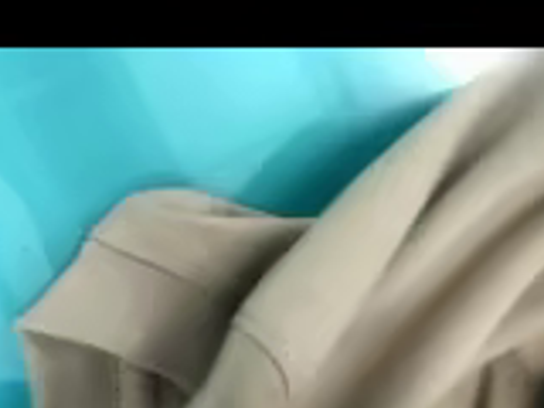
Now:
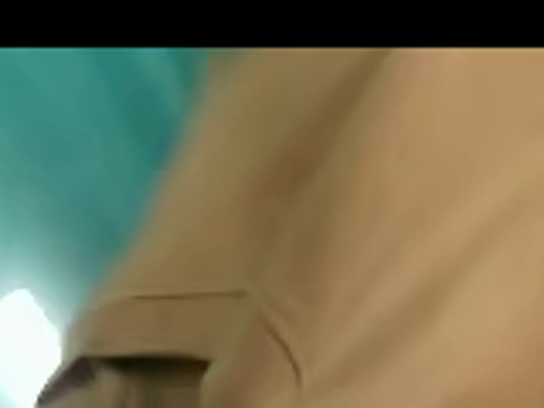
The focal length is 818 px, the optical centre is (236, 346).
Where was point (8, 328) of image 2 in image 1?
out of view
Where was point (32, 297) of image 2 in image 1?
out of view
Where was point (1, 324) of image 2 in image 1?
out of view
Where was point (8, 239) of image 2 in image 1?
out of view
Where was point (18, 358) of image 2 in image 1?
out of view
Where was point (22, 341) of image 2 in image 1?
out of view
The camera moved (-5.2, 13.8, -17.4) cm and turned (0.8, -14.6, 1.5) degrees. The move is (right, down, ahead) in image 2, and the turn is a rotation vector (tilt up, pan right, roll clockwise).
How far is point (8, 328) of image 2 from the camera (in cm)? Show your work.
Match in image 1: out of view, so can't triangulate
Depth by eye ≈ 39.2 cm
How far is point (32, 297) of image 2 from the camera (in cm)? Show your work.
Match in image 1: out of view, so can't triangulate
Depth by eye ≈ 39.4 cm
